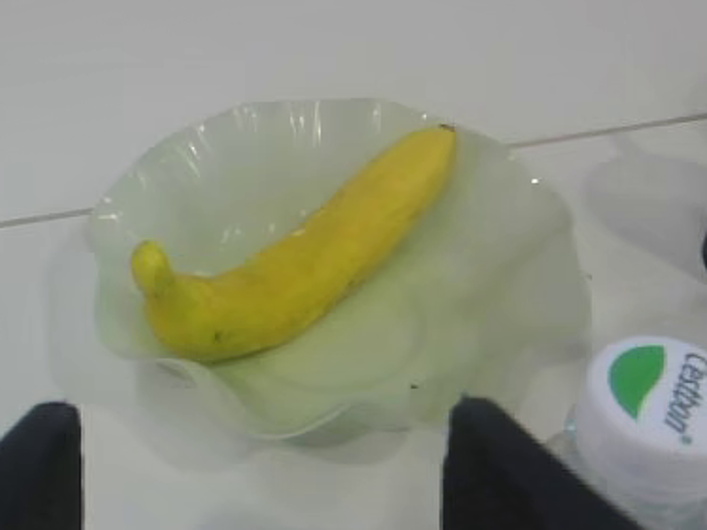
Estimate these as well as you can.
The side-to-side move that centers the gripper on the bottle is 7.4 centimeters right.
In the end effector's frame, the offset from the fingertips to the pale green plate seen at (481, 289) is 10.6 centimeters right, 11.1 centimeters down and 29.9 centimeters forward.
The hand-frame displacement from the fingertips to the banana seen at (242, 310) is 0.6 centimeters left, 10.0 centimeters down and 25.5 centimeters forward.
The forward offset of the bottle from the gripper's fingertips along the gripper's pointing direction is 5.2 centimeters.
